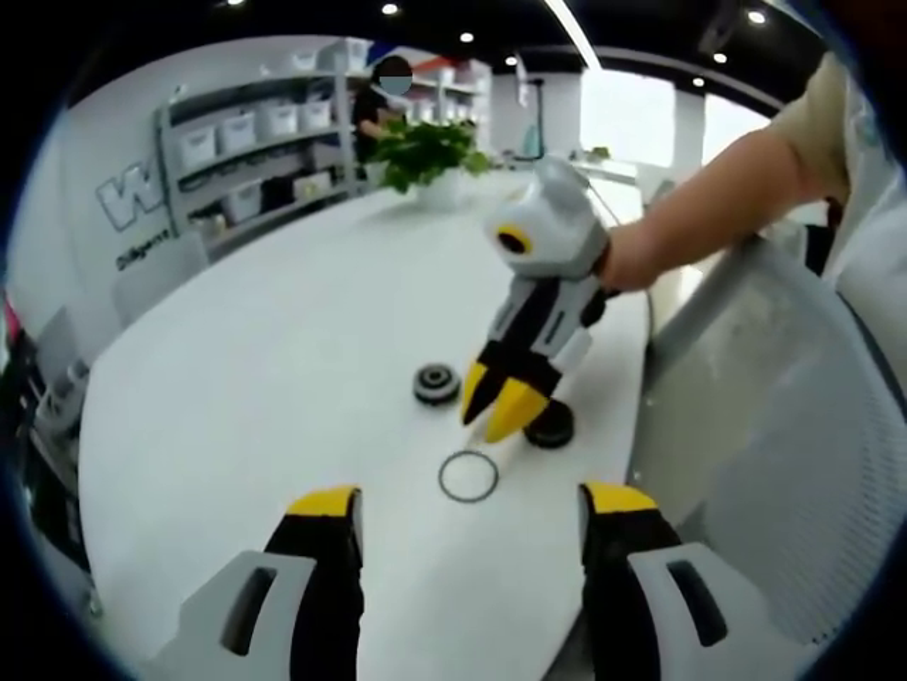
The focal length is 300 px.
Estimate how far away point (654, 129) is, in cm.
305.7
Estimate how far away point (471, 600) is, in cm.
14.1
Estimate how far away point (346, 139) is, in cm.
181.1
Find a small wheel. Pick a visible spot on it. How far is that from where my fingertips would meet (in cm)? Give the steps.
Where the fingertips would meet: at (472, 490), depth: about 11.6 cm
Small wheel: at (435, 383), depth: about 26.3 cm
Ahead = object depth - fingertip depth = 26.3 - 11.6 = 14.7 cm
Right of the fingertips: about -2.8 cm
Down from the fingertips: about -2.8 cm
Straight-line distance = sqrt(ahead^2 + right^2 + down^2) = sqrt(14.7^2 + (-2.8)^2 + (-2.8)^2) = 15.2 cm
